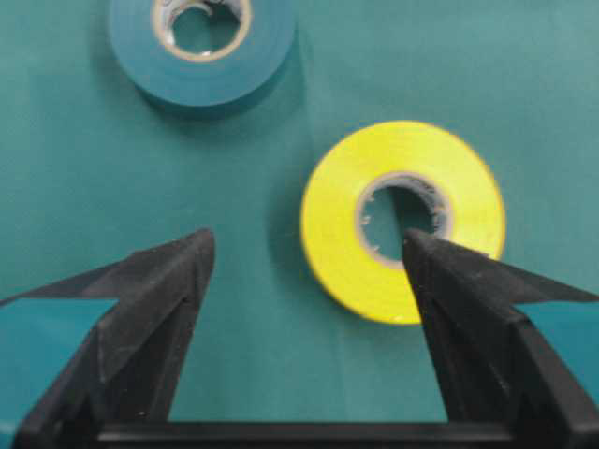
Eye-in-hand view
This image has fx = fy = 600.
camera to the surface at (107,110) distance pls Around 9.3 in.
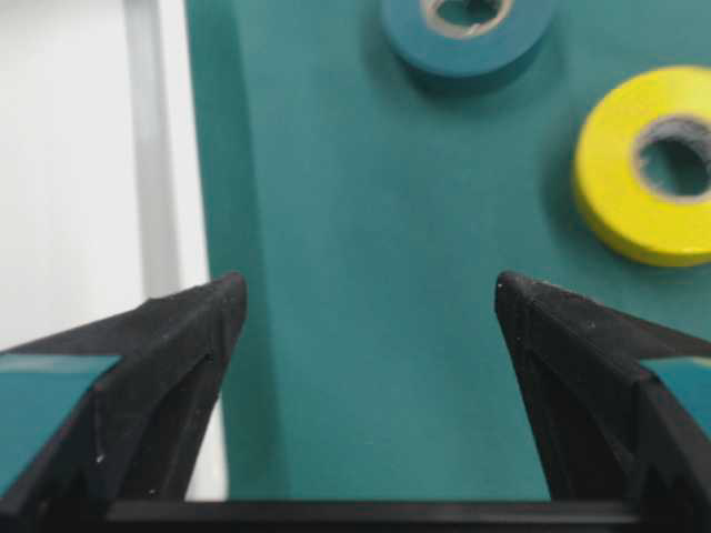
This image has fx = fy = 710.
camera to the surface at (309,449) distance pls Around 10.7 in.
